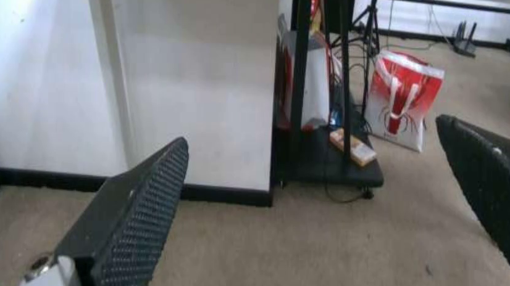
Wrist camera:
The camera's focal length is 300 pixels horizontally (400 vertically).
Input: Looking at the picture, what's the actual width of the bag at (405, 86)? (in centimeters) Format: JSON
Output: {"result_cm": 26.5}
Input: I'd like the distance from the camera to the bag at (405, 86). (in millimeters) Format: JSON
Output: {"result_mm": 1321}
